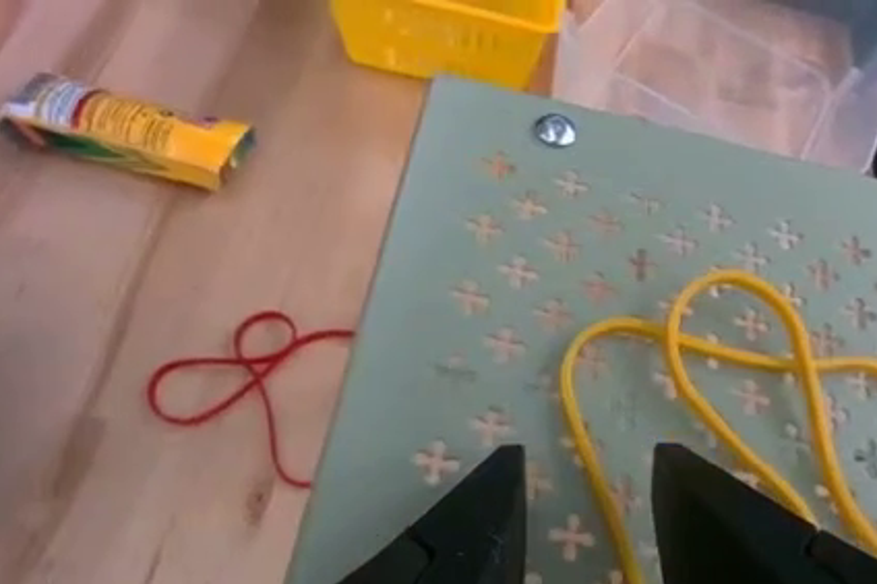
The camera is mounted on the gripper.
Prompt: If the small yellow printed box located at (71, 117) must leave the photo by the nearest side, which way does it travel, left or right?
Response: left

Prompt: To push the small yellow printed box located at (71, 117) aside, should the gripper travel along the left or right part of the frame?
Response: left

